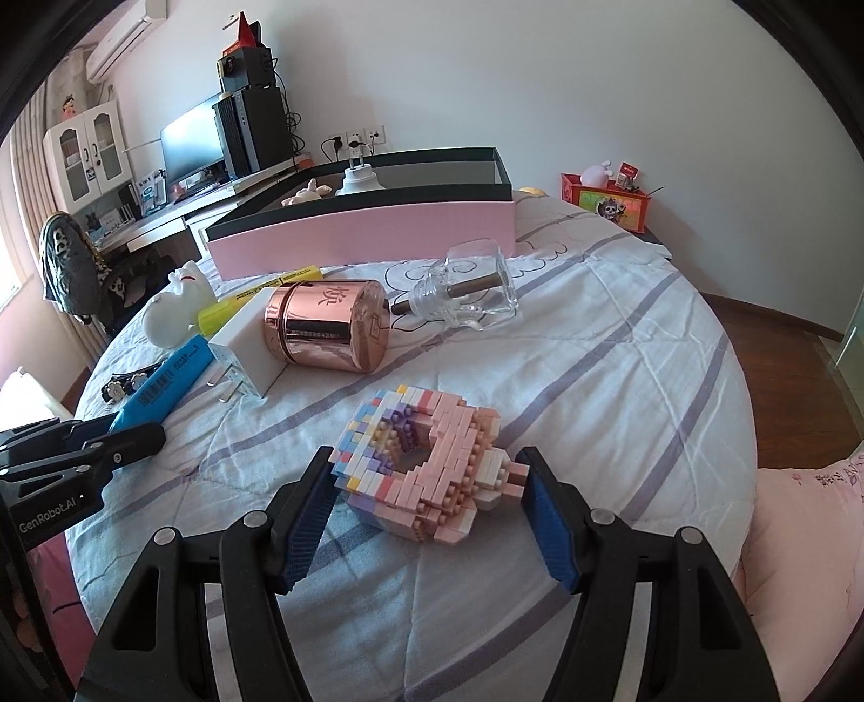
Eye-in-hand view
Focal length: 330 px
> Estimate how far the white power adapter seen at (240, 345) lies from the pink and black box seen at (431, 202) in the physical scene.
roughly 16.2 centimeters
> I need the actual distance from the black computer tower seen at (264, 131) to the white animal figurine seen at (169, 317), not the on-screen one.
roughly 126.0 centimeters
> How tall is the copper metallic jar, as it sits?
roughly 3.9 centimeters
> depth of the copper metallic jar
roughly 14.0 centimeters
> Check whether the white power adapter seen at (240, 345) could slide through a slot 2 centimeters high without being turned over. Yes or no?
no
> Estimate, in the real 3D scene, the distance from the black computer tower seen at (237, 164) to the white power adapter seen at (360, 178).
roughly 111.3 centimeters
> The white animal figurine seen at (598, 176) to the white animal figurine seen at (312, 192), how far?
roughly 114.5 centimeters
